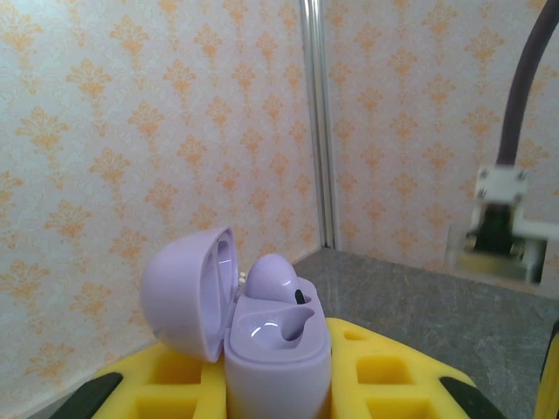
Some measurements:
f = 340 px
Operator: camera distance: the surface at (397,312) less than the surface at (499,355)? Reply YES or NO.
Robot: NO.
Operator: Which has the larger depth value, the surface at (332,327) or the surface at (52,30)?
Robot: The surface at (52,30).
Operator: Tell me how far it is between the surface at (419,182) and the surface at (122,145). Round it.
Robot: 22 inches.
Operator: Find the depth of the surface at (122,145). Round it.
Robot: 20 inches.
Operator: At what distance from the camera does the surface at (19,89) appear? Round it.
Robot: 17 inches.
Operator: What is the distance between the camera and the surface at (419,182)? Round it.
Robot: 28 inches.
Operator: what's the real distance the surface at (332,327) to the surface at (397,312)
Round it.
Robot: 21 inches.
